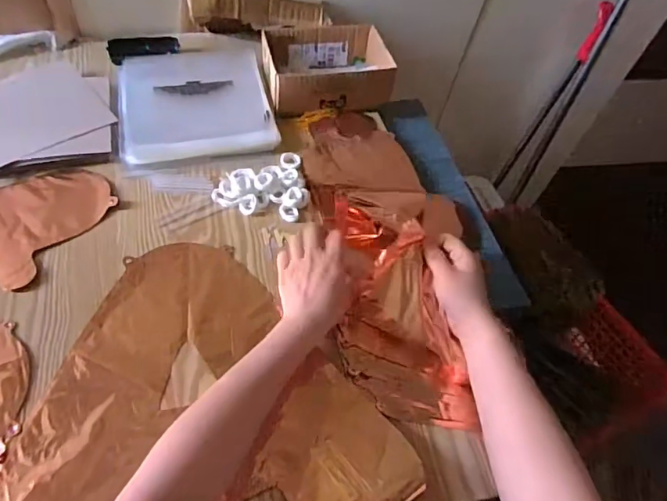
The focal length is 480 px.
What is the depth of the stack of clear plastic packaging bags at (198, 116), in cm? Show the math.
Edges: (117, 113), (273, 113)
Real size: about 23.1 cm
Size in pixels = 273 - 117 = 156 px
Distance from the camera = focal length * real size / size in pixels = 480 * 23.1 / 156 = 71.1 cm
